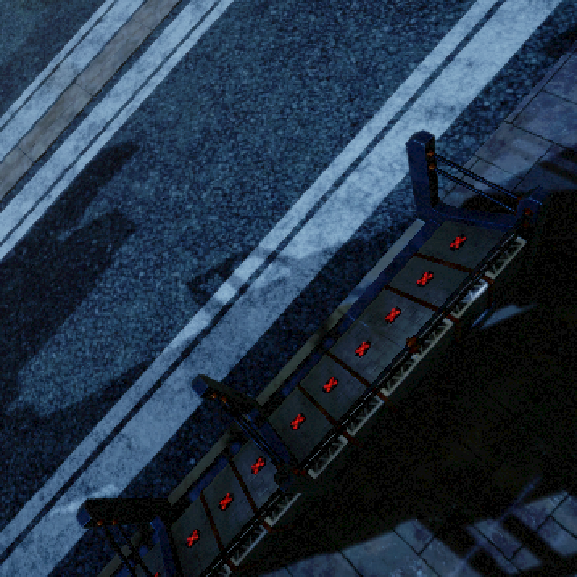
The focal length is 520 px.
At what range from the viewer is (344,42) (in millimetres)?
5885

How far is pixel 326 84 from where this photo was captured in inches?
226

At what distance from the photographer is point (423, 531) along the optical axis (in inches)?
159

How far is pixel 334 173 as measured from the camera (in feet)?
17.5

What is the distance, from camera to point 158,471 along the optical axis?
15.6 ft

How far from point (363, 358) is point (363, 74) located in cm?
326

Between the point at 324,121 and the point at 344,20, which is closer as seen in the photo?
the point at 324,121

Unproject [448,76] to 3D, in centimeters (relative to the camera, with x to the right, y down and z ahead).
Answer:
(154, -210, 534)

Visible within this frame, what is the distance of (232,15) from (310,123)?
7.30 feet

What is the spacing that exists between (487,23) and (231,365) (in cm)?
424

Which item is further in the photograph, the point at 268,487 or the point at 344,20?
the point at 344,20

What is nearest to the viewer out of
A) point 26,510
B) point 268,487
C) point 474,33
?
point 268,487

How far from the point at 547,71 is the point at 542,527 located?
387 cm

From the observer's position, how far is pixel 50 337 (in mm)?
5639

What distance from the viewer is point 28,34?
7.93m

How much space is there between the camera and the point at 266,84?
6.01 meters

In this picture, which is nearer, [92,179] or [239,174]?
[239,174]

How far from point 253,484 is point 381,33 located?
482 cm

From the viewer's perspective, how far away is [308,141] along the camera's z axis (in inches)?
219

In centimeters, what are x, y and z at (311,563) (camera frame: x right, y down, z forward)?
(15, 215, 415)

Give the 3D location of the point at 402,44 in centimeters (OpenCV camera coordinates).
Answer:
(116, -260, 565)

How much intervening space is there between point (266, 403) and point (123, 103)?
180 inches

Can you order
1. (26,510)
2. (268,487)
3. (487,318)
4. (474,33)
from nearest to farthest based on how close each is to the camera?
(268,487) → (487,318) → (26,510) → (474,33)
